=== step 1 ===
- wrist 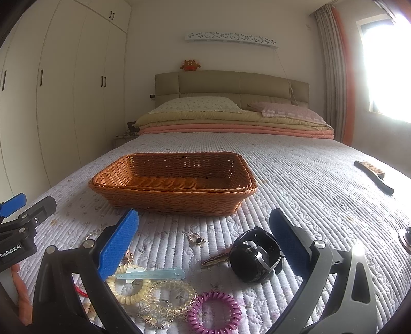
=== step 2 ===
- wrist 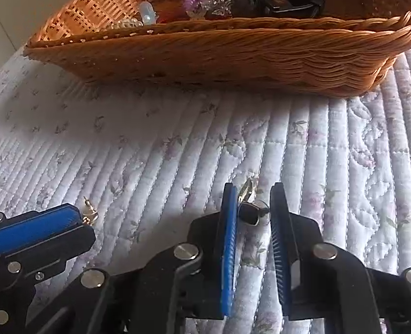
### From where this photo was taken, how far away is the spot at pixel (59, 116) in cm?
23.3 centimetres

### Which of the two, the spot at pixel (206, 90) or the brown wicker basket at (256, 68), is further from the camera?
The spot at pixel (206, 90)

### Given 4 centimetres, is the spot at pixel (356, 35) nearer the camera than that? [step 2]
No

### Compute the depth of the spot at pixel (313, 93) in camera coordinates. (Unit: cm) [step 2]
16.1 centimetres

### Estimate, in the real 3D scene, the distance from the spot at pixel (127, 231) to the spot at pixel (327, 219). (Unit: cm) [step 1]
30.5 centimetres

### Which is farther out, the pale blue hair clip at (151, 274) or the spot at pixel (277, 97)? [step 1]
The spot at pixel (277, 97)

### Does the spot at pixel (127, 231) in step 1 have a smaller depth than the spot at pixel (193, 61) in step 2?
Yes

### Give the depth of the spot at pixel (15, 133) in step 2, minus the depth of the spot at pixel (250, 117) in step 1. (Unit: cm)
-88.0 centimetres

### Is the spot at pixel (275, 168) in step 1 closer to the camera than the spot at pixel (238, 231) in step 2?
No

